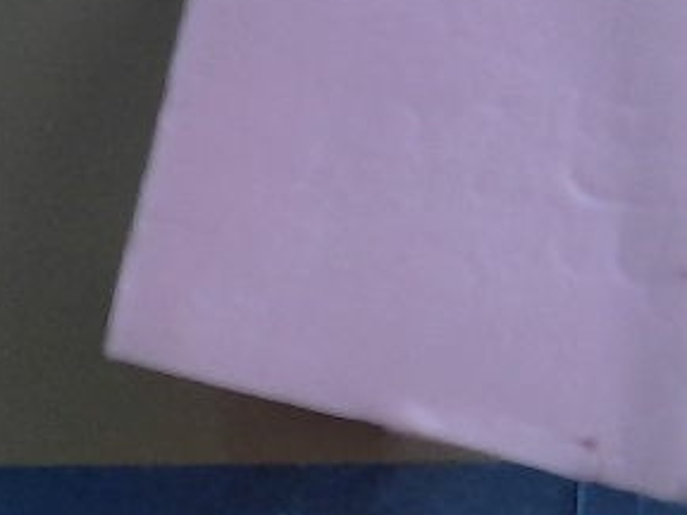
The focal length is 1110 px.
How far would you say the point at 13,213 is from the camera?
155mm

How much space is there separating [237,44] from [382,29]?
0.51 inches

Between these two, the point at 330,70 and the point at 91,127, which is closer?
the point at 330,70

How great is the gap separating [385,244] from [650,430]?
0.031 meters

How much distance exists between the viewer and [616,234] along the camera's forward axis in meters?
0.105

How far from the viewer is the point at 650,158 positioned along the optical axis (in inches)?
4.12

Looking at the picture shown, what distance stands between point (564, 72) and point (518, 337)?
0.95 inches

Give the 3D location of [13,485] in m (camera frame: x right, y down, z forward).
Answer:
(-0.049, 0.034, 0.158)

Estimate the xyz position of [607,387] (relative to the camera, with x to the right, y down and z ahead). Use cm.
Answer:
(2.4, 1.2, 10.6)

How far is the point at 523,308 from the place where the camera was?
104 mm

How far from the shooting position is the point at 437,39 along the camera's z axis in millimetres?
101

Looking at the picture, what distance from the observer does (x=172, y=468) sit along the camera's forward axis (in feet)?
0.531

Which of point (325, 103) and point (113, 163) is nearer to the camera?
point (325, 103)

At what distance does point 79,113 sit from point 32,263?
0.023m

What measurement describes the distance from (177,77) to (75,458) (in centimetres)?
8.1

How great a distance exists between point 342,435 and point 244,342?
0.068 metres

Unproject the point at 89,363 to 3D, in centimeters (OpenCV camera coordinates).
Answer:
(-3.7, 1.5, 15.9)

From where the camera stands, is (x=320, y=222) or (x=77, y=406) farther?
(x=77, y=406)

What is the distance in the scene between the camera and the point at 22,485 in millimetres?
159

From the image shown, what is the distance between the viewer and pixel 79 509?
16.0 cm

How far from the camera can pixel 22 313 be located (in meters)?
0.157
